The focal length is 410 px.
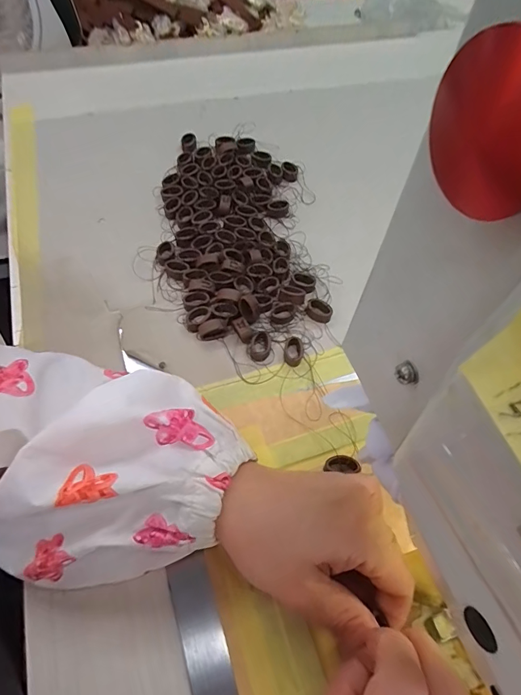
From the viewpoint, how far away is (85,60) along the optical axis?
51.1 centimetres

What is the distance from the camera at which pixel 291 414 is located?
0.940 ft

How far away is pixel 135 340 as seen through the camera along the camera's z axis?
12.21 inches

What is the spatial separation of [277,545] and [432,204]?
0.516 ft

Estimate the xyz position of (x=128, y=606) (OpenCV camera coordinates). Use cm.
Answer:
(-7.3, 14.2, 22.8)

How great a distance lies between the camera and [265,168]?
0.419m

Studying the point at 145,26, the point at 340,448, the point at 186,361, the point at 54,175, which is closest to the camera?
the point at 340,448

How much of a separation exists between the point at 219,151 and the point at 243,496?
355 mm

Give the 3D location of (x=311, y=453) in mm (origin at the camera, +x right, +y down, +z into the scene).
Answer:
(34, 70, 274)

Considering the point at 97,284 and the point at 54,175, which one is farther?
the point at 54,175

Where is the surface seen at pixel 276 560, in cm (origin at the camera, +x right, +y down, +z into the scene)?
(0.7, 9.9, 19.3)

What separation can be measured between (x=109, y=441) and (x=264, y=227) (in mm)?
243

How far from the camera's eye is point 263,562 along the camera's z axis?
7.63 inches

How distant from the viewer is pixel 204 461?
7.94 inches

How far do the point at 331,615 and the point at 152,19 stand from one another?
0.915 metres

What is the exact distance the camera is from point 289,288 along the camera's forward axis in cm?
33.4

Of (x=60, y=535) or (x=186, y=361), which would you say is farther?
(x=186, y=361)

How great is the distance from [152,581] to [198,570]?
0.036m

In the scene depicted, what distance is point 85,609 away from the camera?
0.227m

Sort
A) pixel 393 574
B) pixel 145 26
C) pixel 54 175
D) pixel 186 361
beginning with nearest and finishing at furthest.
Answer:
pixel 393 574
pixel 186 361
pixel 54 175
pixel 145 26

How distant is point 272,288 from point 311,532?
198mm

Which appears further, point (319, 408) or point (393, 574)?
point (319, 408)

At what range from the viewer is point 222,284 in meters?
0.332
